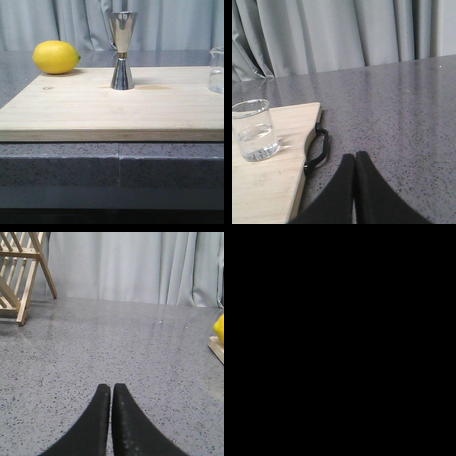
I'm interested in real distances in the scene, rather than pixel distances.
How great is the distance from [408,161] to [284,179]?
13.7 cm

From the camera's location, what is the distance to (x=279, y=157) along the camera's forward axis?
0.909 feet

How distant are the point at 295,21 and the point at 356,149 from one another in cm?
54.6

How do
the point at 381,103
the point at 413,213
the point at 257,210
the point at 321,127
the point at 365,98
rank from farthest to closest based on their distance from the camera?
the point at 365,98 → the point at 381,103 → the point at 321,127 → the point at 257,210 → the point at 413,213

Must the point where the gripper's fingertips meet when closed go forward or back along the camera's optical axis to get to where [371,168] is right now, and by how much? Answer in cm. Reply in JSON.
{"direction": "back", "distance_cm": 2.2}

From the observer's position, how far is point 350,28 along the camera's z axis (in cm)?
68.8

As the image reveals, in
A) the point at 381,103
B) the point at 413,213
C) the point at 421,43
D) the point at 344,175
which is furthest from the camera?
the point at 421,43

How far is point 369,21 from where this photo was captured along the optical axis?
0.69 meters

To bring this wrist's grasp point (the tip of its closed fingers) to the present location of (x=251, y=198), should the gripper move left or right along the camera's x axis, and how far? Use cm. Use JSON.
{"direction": "left", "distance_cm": 9.2}

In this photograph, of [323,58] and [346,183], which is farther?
[323,58]

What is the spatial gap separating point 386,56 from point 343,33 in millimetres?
154

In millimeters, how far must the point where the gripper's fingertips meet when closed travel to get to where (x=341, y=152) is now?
184

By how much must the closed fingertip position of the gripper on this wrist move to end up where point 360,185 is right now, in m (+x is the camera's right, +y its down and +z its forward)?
(-0.001, -0.002, -0.031)

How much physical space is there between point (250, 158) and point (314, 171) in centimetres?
7.6

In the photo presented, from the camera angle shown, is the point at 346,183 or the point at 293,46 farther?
the point at 293,46

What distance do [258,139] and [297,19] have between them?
538 millimetres

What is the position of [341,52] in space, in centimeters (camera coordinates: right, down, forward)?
(-0.8, -18.8, 71.5)

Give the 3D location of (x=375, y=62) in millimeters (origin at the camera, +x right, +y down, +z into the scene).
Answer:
(104, -161, 737)

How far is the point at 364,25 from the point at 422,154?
534 millimetres

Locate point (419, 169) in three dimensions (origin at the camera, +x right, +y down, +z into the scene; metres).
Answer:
(0.082, 0.063, 0.248)

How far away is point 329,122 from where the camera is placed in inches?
15.24

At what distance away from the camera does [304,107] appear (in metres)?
0.41

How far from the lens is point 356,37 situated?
70.3cm

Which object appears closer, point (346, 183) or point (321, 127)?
point (346, 183)

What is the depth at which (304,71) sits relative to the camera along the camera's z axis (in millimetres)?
759

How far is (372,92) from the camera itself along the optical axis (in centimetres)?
49.3

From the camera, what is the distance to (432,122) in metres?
0.34
